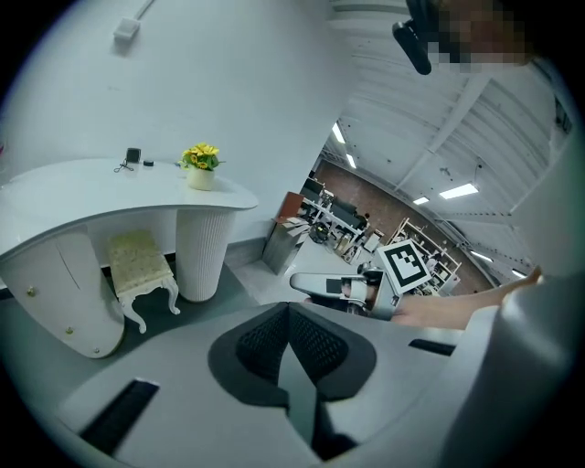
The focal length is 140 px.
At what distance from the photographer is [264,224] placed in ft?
5.448

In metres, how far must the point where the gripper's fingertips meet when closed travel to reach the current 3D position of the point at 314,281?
0.074

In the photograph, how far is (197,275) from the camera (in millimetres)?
661

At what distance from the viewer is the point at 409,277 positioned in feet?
0.446

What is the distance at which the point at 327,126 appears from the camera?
137.6cm

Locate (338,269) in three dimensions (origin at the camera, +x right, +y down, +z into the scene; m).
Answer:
(1.029, 0.719, 2.761)

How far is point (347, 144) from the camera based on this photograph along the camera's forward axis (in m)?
3.733

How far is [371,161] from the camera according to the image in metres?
3.879

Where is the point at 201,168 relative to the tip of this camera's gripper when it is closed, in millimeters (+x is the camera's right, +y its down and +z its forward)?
(-327, -295, 316)

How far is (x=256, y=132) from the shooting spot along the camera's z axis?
85.7 cm

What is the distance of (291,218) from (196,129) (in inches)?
51.28

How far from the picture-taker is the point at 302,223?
173.2 cm

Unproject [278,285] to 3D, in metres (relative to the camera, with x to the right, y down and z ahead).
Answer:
(-0.139, 0.635, 1.668)

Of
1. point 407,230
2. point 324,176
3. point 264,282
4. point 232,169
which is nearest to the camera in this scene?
point 232,169

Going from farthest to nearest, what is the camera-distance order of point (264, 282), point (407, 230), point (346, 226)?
point (407, 230) → point (346, 226) → point (264, 282)

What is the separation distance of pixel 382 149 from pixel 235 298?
13.920 feet

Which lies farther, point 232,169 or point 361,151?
point 361,151

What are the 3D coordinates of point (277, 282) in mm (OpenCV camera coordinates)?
(-153, 610, 1699)

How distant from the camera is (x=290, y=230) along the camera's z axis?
1.396 m

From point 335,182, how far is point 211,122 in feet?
19.154

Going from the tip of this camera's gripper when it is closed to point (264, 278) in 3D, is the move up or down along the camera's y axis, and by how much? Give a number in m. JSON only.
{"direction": "down", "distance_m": 0.489}

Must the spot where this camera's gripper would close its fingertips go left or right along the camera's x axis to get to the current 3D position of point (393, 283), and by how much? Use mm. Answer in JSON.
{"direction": "right", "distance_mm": 116}

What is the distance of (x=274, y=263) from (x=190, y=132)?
1606 mm

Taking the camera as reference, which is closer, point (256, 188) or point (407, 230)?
point (256, 188)

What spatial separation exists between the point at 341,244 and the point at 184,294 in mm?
3250

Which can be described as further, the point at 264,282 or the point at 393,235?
the point at 393,235

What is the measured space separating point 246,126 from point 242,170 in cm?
32.2
